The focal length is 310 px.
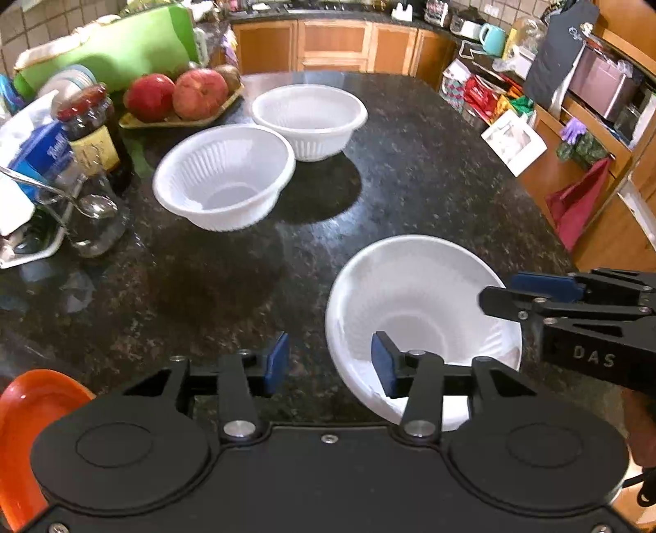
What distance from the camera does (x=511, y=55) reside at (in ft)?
4.243

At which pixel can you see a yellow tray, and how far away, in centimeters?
[176, 121], 36.4 centimeters

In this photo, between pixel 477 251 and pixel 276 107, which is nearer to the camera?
pixel 477 251

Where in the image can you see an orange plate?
(25,426)

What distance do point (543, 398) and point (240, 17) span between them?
2.501m

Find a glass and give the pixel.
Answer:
[92, 222]

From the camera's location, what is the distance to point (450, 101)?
6.739 feet

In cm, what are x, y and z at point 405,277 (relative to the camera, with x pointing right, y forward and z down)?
(4.9, 19.8, 0.7)

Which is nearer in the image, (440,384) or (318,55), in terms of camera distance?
(440,384)

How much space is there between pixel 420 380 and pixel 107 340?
244 millimetres

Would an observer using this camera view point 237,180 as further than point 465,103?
No

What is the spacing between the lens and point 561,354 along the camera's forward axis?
111 millimetres

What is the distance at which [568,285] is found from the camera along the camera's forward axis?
0.504 ft

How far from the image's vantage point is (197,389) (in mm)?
88

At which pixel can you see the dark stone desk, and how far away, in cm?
(409, 172), 34.1 cm

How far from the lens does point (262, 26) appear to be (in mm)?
1687

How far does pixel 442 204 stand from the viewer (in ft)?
1.033

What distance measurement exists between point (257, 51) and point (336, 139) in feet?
7.372

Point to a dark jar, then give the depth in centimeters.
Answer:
(94,136), 22.7 centimeters

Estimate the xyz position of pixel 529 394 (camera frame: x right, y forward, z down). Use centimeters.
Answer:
(5.6, 6.8, 3.6)

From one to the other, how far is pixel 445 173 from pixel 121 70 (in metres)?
0.601

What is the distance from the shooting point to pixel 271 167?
10.86 inches
